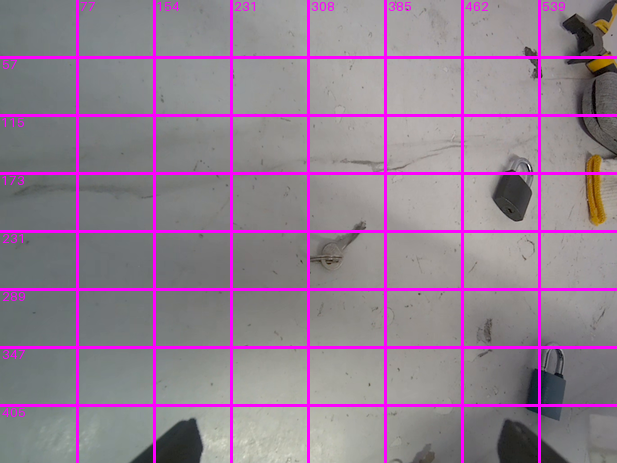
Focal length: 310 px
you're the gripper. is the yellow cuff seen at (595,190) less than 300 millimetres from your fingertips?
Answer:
No
